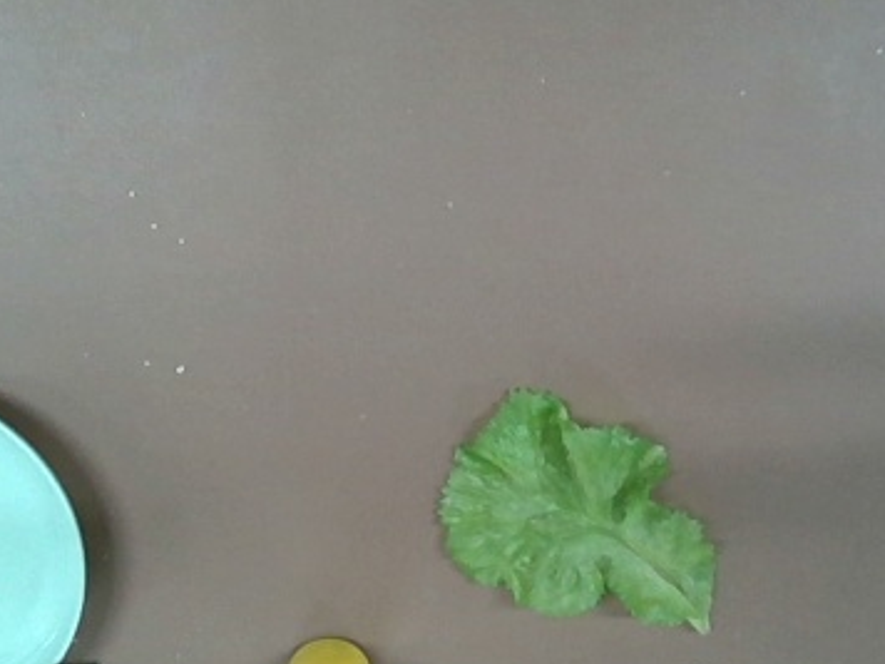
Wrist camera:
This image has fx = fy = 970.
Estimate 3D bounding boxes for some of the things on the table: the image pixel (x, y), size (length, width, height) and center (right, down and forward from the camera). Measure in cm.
green lettuce leaf: [553, 511]; [16.0, 10.9, 2.0]; [8.2, 10.3, 52.1] cm

